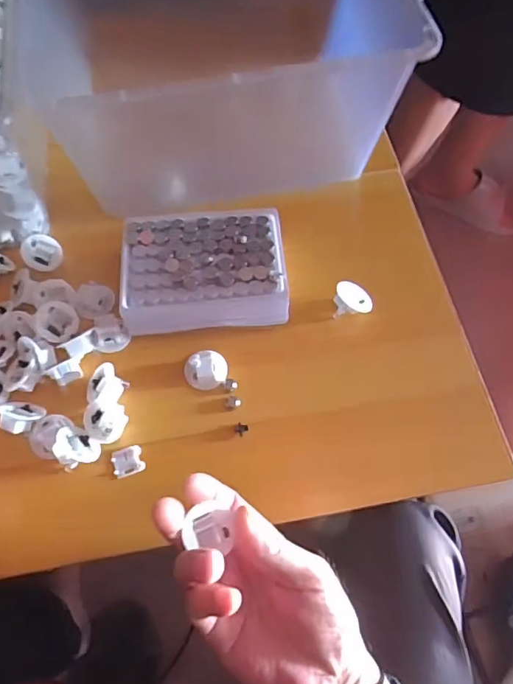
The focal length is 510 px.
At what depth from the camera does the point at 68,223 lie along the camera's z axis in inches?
19.80

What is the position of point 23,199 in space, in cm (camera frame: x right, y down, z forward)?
(-18.6, -11.4, 41.1)

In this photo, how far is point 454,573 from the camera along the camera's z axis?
15.02 inches

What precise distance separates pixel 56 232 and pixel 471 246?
2.651 ft

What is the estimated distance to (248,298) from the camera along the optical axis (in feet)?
1.31

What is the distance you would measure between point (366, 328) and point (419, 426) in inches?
3.53

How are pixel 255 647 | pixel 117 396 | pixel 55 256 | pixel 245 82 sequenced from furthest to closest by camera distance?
pixel 55 256, pixel 117 396, pixel 245 82, pixel 255 647

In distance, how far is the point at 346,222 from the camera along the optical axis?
48.1 cm

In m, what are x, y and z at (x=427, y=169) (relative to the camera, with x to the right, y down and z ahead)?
(0.326, -0.328, 0.980)

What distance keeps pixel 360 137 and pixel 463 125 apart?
1.845 ft

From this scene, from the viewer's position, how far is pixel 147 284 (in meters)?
0.41

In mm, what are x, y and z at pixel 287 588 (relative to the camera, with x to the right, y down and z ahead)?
(18, 143, 296)

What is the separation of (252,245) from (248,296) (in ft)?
0.15

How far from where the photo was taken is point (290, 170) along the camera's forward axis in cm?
49.0

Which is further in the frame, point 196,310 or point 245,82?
point 196,310

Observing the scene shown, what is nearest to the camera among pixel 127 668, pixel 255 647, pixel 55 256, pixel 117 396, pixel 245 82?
pixel 255 647

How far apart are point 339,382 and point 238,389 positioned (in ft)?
0.27

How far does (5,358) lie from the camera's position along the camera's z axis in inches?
15.78

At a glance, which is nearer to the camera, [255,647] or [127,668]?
[255,647]

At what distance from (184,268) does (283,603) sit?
248 mm

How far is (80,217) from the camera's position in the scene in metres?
0.51

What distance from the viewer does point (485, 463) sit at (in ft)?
1.27

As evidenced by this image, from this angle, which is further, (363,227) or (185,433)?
(363,227)
